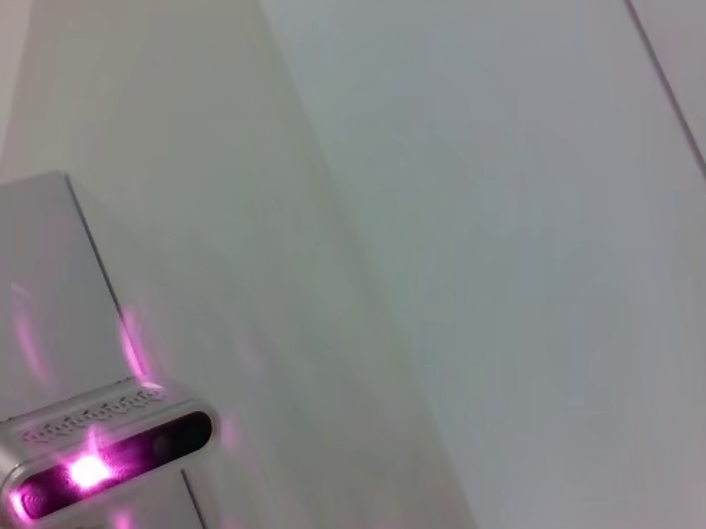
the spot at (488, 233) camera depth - 2 feet
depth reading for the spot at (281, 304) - 4 feet
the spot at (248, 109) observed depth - 4 feet
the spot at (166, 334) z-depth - 5 feet
